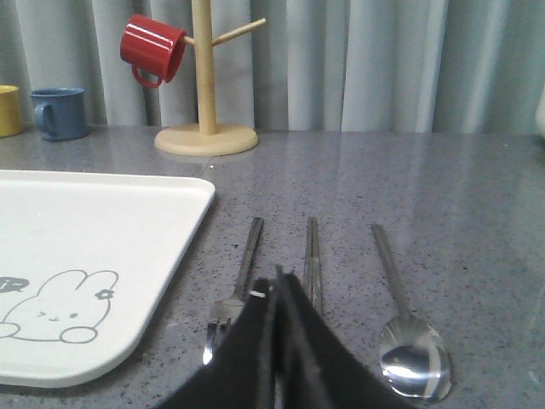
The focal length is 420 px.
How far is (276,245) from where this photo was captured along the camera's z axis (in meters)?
0.340

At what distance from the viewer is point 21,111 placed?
70.5cm

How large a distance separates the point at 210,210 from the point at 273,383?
1.086 ft

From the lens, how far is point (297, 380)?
7.0 centimetres

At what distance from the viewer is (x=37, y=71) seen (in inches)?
26.89

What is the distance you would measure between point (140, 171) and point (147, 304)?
0.883ft

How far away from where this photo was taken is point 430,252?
0.331 m

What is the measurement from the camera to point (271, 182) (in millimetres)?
473

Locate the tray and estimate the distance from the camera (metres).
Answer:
[94, 247], 0.331 metres

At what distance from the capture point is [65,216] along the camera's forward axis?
1.254 feet

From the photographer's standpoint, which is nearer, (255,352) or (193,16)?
(255,352)

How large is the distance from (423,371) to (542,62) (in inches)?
23.80

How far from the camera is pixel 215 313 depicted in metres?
0.257

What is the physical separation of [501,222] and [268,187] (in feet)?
0.740

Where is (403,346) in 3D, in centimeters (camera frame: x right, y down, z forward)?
(7.4, 8.5, 23.6)

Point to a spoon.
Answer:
(404, 328)

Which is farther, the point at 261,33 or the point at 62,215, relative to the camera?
the point at 261,33

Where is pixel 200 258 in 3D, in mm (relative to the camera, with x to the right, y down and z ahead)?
(-53, 49, 320)

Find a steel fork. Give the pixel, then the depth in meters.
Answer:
[238,282], 0.283 meters

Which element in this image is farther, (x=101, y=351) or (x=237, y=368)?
(x=101, y=351)
